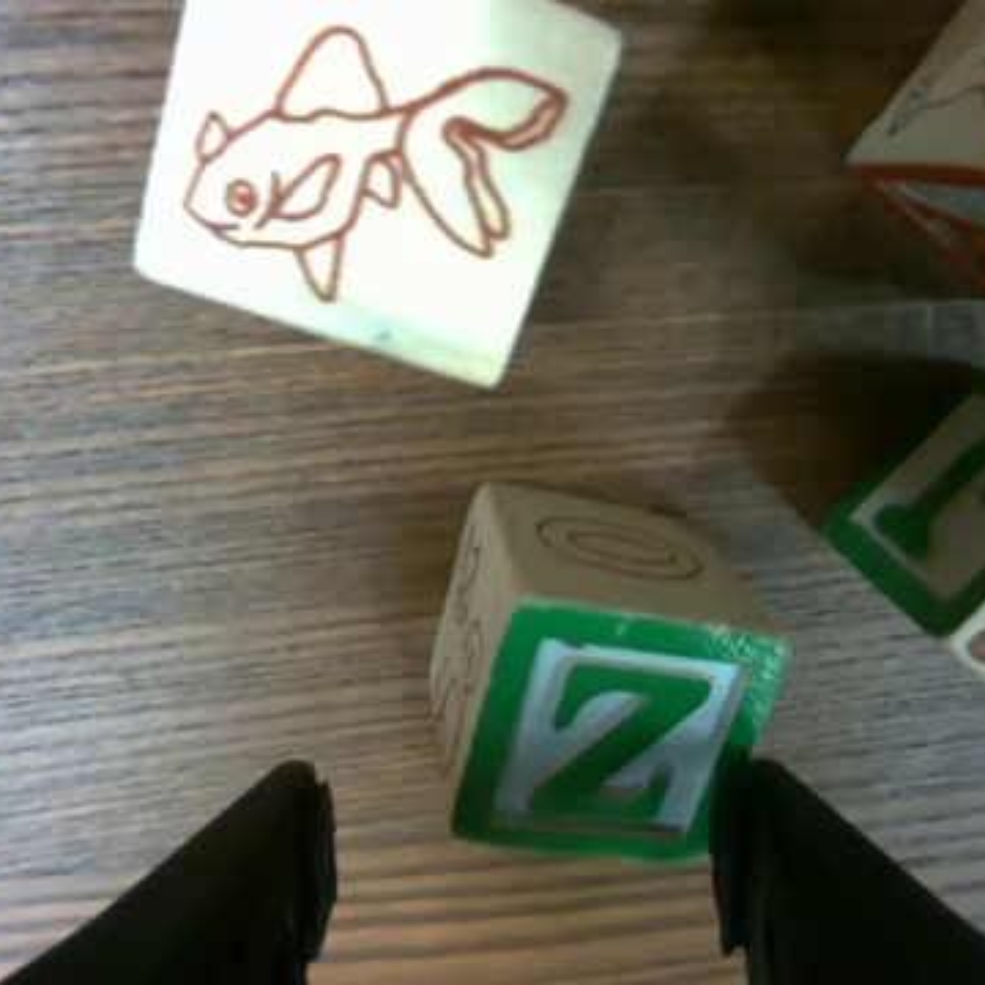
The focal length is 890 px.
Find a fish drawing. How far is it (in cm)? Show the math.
Location: (348, 149)
Endpoints: (262, 113), (509, 225)
Apparent span = sqrt((509 - 262)**2 + (225 - 113)**2) = 271 px
Actual span ~ 2.0 cm
Depth = focal length * actual span / apparent span = 890 * 2.0 / 271 = 6.6 cm
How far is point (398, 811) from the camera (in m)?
0.129
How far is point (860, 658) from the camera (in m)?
0.131
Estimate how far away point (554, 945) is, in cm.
14.4
